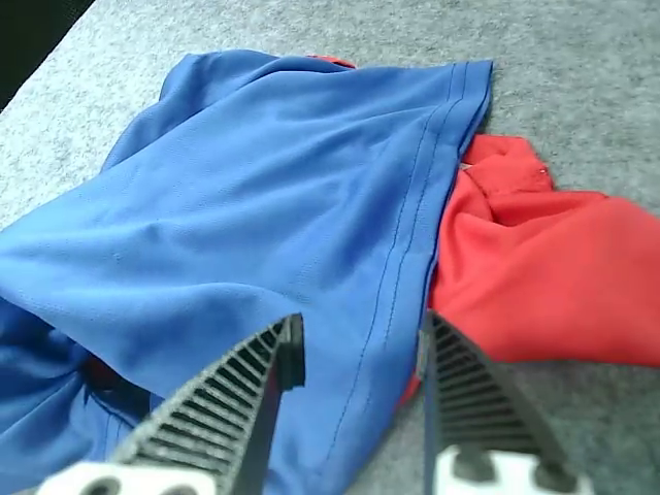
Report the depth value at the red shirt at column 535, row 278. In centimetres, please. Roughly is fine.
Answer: 16 cm, roughly.
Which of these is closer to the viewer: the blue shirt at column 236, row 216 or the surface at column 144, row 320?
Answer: Going with the surface at column 144, row 320.
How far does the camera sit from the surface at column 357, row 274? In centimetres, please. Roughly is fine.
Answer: Looks like 20 cm.
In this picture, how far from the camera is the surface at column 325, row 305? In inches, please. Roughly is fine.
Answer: It's about 8 in away.
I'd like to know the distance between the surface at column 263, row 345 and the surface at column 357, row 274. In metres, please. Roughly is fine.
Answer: My estimate is 0.08 m.
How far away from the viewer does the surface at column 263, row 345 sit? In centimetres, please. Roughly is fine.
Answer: Depth: 12 cm.
